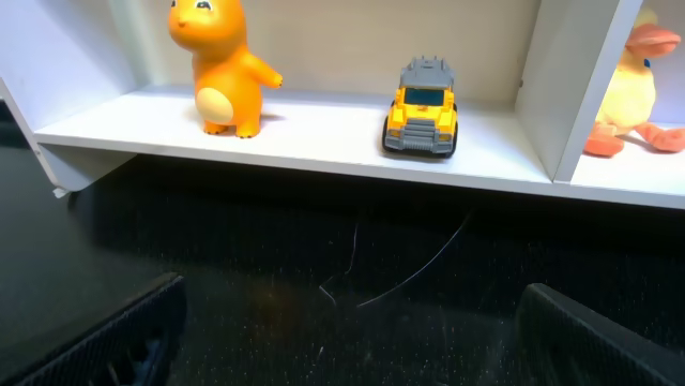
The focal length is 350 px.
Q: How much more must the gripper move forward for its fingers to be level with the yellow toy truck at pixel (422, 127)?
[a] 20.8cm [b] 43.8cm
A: a
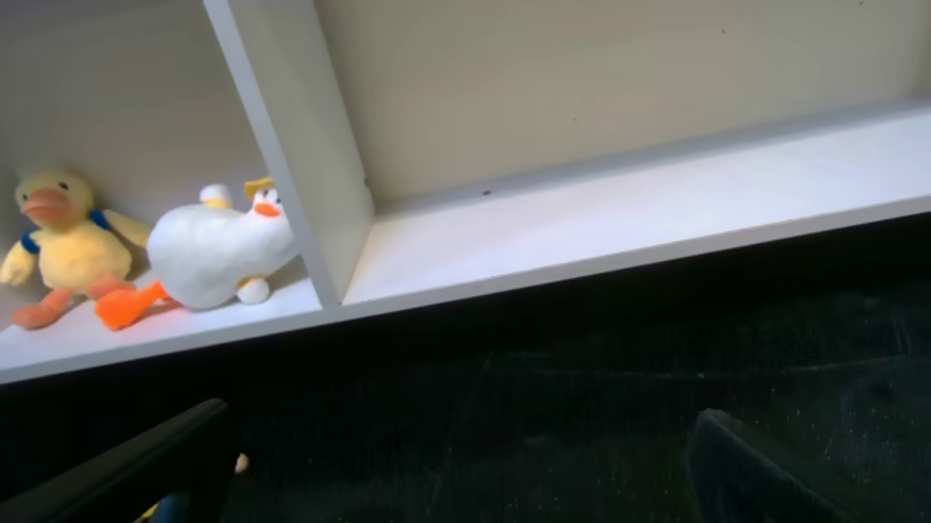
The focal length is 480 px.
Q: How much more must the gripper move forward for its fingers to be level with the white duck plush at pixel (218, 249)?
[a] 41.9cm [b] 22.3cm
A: b
